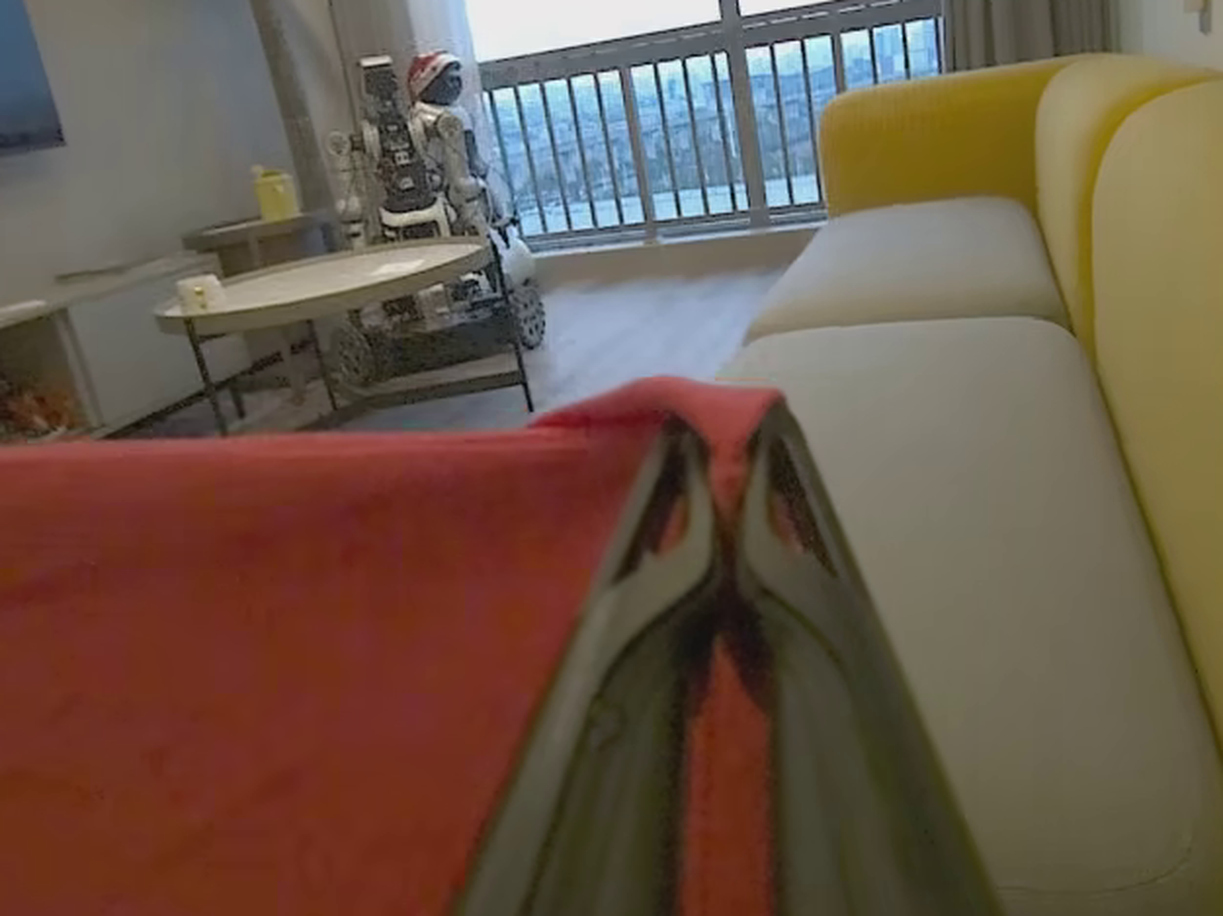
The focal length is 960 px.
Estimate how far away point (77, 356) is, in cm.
237.0
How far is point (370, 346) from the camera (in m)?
2.986
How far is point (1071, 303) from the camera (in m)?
1.624
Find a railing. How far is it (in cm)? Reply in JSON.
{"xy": [659, 127], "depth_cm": 409.2}
